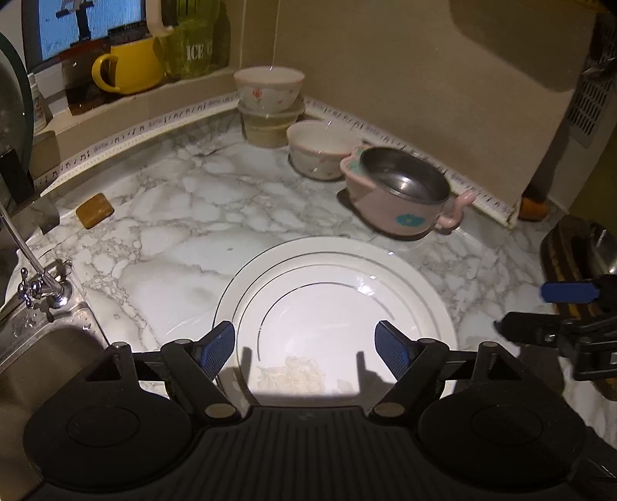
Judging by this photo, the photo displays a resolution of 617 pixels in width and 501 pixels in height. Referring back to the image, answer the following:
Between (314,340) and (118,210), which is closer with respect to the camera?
(314,340)

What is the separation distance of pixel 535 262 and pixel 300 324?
407 millimetres

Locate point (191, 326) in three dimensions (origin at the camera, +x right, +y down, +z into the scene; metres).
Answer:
(-0.103, 0.064, 0.243)

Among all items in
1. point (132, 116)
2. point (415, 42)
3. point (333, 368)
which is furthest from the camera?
point (132, 116)

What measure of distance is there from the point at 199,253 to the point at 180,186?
0.131 metres

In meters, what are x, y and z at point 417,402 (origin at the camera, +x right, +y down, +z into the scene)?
(0.029, 0.038, 0.064)

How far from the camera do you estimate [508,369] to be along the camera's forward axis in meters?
0.071

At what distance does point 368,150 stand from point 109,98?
37.2 centimetres

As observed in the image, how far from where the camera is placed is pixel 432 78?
0.983 feet

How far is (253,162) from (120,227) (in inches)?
8.60

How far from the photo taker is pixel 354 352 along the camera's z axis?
0.238 meters

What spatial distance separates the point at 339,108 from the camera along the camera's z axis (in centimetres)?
42.6

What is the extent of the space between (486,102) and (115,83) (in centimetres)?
49.2

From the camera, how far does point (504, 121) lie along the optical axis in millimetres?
264

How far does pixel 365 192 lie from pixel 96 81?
15.09 inches

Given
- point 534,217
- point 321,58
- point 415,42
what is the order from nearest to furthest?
point 415,42
point 321,58
point 534,217

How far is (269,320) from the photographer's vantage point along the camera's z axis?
233 mm

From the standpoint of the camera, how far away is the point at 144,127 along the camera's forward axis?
351mm

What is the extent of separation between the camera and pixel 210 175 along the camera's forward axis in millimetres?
389

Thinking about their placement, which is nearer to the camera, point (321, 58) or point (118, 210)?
point (118, 210)

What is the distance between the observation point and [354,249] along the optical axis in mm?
276

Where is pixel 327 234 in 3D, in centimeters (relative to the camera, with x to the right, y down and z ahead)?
(2.7, -2.6, 33.9)

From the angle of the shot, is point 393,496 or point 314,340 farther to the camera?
point 314,340
